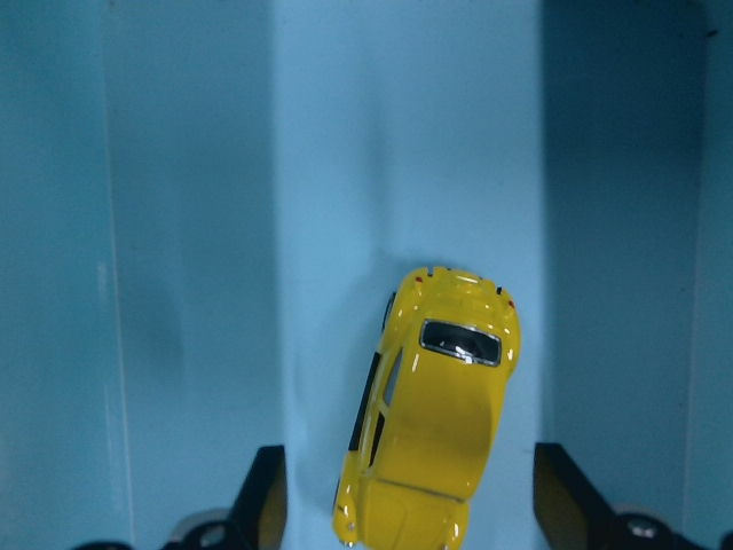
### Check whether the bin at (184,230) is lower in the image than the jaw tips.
No

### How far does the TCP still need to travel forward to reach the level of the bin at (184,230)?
Around 3.8 centimetres

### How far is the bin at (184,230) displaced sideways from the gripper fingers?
7.9 centimetres to the left

